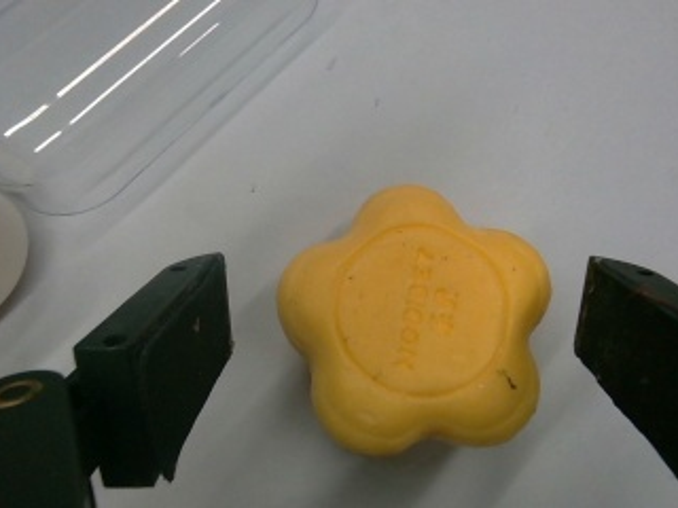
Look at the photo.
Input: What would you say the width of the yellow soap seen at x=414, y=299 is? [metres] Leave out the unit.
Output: 0.060
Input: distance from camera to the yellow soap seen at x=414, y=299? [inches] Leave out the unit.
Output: 3.9
